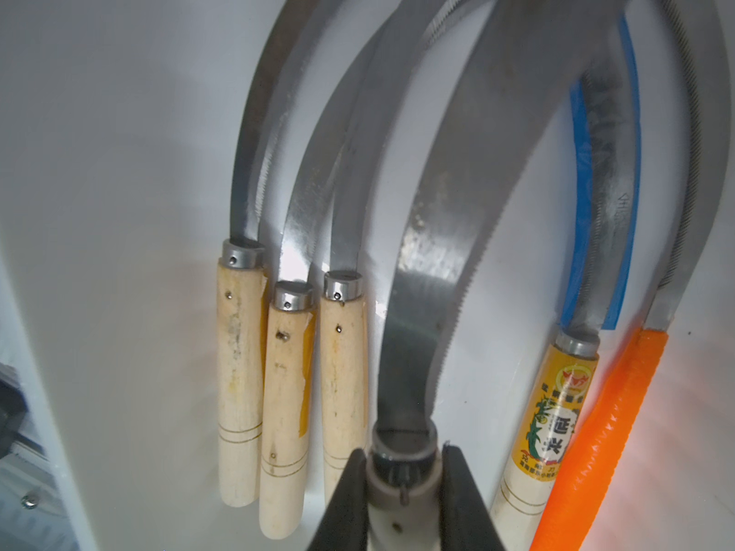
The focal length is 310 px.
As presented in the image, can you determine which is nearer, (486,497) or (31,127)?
(31,127)

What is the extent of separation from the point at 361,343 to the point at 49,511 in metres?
0.249

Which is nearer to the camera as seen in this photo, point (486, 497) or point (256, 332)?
point (256, 332)

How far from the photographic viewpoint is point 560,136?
0.116m

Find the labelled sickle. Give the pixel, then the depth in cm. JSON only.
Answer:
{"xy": [545, 429], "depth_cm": 13.7}

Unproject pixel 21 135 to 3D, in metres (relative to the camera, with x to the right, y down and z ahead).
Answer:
(-0.087, -0.033, 0.082)

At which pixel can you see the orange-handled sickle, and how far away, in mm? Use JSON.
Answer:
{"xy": [612, 429], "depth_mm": 134}

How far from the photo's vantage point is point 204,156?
0.415ft

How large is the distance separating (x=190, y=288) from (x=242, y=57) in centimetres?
8.7

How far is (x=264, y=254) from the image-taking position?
137mm

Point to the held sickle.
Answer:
[441,286]

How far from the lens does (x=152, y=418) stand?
0.127 metres

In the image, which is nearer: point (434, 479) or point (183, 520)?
point (434, 479)

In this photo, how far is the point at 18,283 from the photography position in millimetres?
87

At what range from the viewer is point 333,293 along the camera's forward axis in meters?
0.133

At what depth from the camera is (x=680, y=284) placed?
0.118 meters

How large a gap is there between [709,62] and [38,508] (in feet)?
1.337

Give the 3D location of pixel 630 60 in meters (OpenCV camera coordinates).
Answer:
(0.089, -0.067, 0.102)

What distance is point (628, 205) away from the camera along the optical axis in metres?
0.114

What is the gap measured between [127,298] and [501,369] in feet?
0.520
